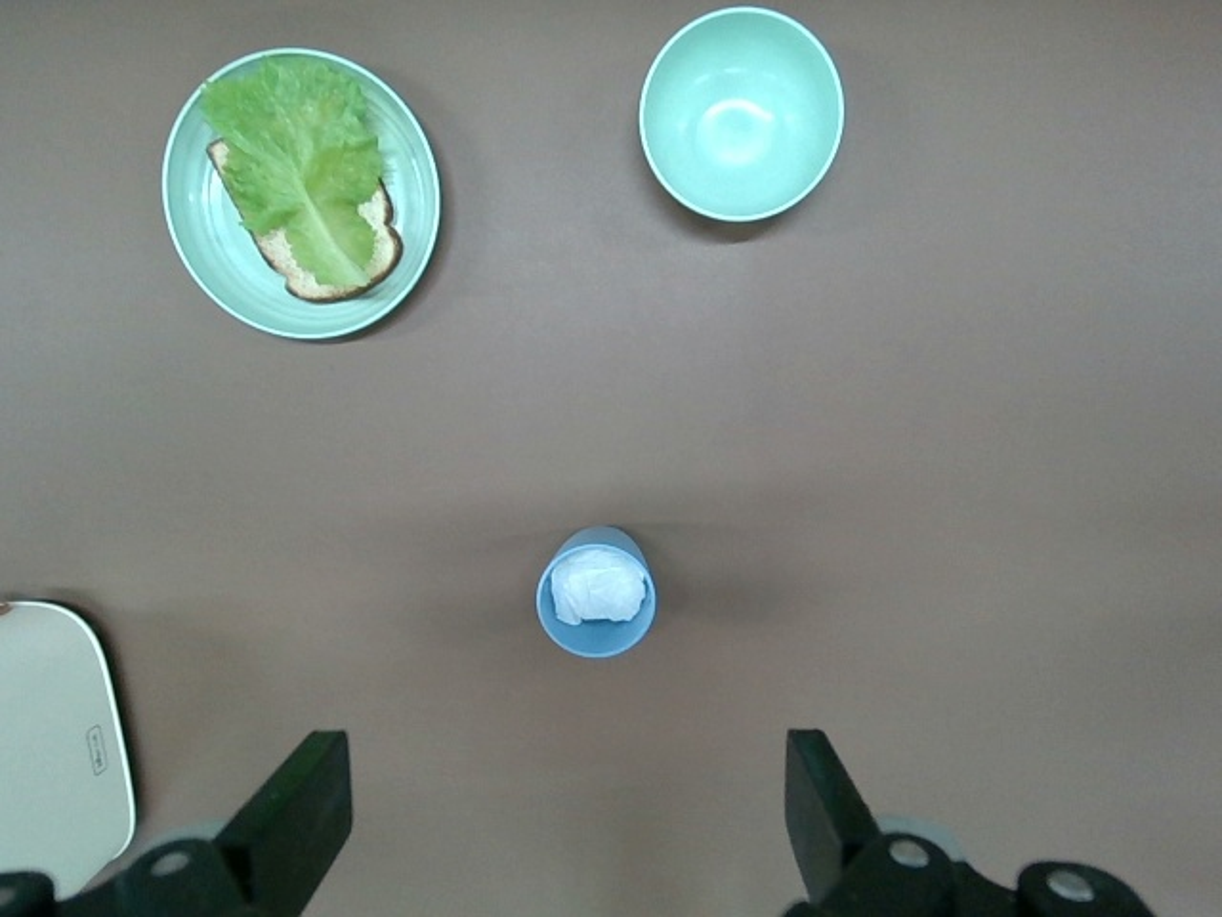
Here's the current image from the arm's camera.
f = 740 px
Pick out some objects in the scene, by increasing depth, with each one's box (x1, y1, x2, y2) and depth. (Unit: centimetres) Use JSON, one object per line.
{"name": "green lettuce leaf", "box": [202, 57, 384, 285], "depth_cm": 51.4}
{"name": "blue cup", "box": [537, 527, 657, 659], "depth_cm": 51.8}
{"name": "turquoise bowl", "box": [640, 8, 844, 222], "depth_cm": 52.6}
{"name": "bread slice", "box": [208, 139, 403, 304], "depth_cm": 53.7}
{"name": "turquoise bowl", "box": [162, 48, 441, 340], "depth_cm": 54.2}
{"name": "white crumpled paper", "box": [550, 548, 645, 625], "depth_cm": 54.3}
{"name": "white cutting board", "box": [0, 602, 136, 898], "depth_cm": 54.6}

